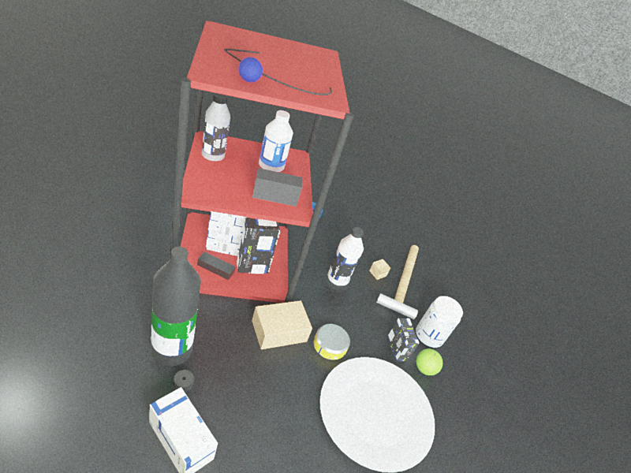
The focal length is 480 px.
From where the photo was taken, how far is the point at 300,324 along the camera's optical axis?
1.127 metres

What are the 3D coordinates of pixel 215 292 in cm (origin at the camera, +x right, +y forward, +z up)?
(-25.0, 119.3, -14.1)

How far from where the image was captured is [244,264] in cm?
123.4

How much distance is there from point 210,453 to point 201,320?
13.08 inches

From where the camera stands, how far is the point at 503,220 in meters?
1.778

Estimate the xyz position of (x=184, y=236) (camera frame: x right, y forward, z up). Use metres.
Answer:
(-0.356, 1.301, 0.001)

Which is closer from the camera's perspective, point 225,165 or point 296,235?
point 225,165

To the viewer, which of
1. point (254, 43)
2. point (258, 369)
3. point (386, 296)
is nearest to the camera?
point (254, 43)

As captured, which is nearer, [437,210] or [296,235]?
[296,235]

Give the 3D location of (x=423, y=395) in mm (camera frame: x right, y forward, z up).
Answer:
(253, 1119, -373)

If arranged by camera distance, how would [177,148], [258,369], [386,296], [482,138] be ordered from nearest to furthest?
[177,148], [258,369], [386,296], [482,138]

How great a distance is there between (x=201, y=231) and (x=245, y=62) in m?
0.610

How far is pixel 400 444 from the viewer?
1.027 metres

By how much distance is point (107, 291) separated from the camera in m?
1.128

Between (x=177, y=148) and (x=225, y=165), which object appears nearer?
(x=177, y=148)

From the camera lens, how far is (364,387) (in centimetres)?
110.8

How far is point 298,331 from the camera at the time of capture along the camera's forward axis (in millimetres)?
1117

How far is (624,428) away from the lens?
1.215m

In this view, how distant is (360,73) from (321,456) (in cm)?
196.3

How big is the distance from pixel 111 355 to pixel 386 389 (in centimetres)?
62.0

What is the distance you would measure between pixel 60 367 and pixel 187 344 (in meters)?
0.254

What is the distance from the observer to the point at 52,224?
123.2 cm

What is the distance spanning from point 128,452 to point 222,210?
0.496 metres
